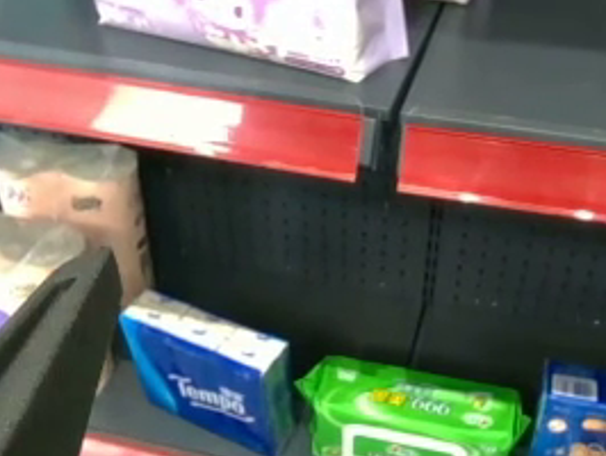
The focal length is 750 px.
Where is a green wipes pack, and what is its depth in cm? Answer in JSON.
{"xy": [413, 425], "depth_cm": 63.8}
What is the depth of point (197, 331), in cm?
64.3
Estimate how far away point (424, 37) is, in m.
0.511
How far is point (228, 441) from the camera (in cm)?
71.1
